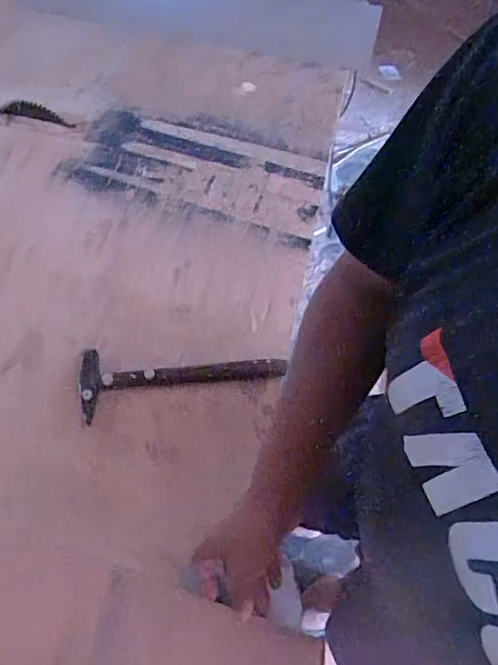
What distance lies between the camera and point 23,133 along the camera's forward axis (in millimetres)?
929

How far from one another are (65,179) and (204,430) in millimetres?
495

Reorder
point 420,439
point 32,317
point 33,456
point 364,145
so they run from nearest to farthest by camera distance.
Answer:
point 420,439, point 33,456, point 32,317, point 364,145

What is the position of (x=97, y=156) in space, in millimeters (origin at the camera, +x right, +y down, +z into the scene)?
(-267, -311, 909)

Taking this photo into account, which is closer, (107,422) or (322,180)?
(107,422)

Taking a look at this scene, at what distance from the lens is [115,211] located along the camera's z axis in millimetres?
842

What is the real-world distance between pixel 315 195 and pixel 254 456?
455 millimetres

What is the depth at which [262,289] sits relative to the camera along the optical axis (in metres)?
0.784

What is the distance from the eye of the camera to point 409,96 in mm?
2111

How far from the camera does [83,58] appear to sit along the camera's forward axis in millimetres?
959

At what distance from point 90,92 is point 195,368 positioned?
66.1 centimetres

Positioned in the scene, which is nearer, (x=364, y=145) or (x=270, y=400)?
(x=270, y=400)

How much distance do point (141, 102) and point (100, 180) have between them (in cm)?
32.7

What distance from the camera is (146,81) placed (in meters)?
1.073

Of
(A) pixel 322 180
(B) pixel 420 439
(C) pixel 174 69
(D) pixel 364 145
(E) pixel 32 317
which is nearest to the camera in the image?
(B) pixel 420 439

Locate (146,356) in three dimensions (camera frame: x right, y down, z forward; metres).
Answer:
(-0.140, 0.031, 0.718)

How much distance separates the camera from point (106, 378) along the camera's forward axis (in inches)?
27.42

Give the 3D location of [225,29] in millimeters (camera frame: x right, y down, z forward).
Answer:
(-57, -717, 1222)

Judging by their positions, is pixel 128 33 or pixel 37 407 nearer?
pixel 37 407

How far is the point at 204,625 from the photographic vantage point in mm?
576

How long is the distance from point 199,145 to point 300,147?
18.4cm

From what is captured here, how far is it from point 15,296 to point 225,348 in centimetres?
30.4

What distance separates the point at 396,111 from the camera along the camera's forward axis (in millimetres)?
2059
